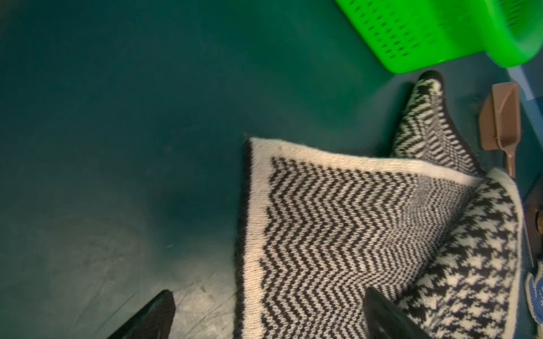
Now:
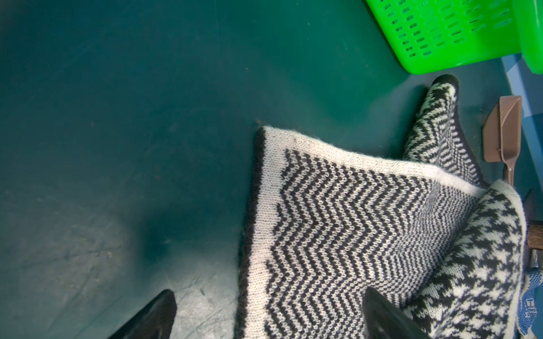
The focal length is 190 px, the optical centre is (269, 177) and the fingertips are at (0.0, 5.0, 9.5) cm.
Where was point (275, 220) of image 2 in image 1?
[266, 222]
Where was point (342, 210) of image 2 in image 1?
[331, 209]
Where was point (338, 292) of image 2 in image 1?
[331, 285]
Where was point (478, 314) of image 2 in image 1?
[476, 302]
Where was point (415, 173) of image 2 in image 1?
[400, 169]
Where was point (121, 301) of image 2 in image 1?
[133, 299]
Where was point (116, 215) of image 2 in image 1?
[124, 226]
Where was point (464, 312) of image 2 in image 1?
[462, 300]
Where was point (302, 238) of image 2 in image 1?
[293, 237]
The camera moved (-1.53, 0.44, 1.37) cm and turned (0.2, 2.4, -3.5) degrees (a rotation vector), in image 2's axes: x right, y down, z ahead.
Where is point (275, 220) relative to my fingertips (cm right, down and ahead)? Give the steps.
In image 1: (266, 222)
Lens distortion: small
Without the rotation = (266, 222) rotated by (-0.2, -2.4, 3.5) degrees = (255, 222)
Parallax in x = 255 − 275 = -20 px
Pixels from centre = 255 − 269 = -14 px
Depth = (focal length × move right − pixels from centre × move ahead) / parallax = (190 × (-1.53) − (-14) × 1.37) / (-20) = (-290.7 − (-19.18)) / (-20) = -271.52 / (-20) = 13.6 cm
Right of the camera ≈ 0.5 cm
Down from the camera ≈ 2.9 cm
From the fingertips = (right, down, depth) − fingertips = (0.5, 2.9, 13.6) − (0.0, 5.0, 9.5) = (0.5, -2.1, 4.1) cm
Between the fingers? no
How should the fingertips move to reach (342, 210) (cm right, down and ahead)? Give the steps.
In image 1: (331, 209)
Lens distortion: small
Without the rotation = (331, 209) rotated by (-0.2, -2.4, 3.5) degrees = (320, 213)
Parallax in x = 320 − 342 = -22 px
Pixels from centre = 320 − 269 = 51 px
Depth = (focal length × move right − pixels from centre × move ahead) / parallax = (190 × (-1.53) − 51 × 1.37) / (-22) = (-290.7 − 69.87) / (-22) = -360.57 / (-22) = 16.4 cm
Right of the camera ≈ 6.4 cm
Down from the camera ≈ 2.7 cm
From the fingertips = (right, down, depth) − fingertips = (6.4, 2.7, 16.4) − (0.0, 5.0, 9.5) = (6.4, -2.3, 6.9) cm
Between the fingers? no
